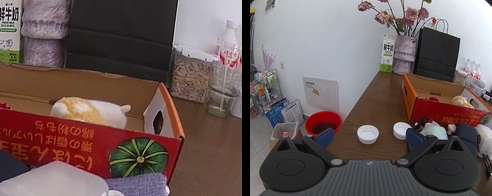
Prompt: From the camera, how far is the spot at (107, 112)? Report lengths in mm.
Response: approximately 381 mm

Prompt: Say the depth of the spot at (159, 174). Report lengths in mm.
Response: approximately 265 mm

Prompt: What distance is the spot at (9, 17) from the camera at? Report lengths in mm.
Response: approximately 709 mm

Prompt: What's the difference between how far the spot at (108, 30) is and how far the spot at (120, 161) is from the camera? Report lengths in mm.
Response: approximately 393 mm

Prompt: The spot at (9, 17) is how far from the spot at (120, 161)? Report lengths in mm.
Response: approximately 604 mm

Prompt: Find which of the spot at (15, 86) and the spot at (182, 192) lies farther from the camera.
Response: the spot at (15, 86)

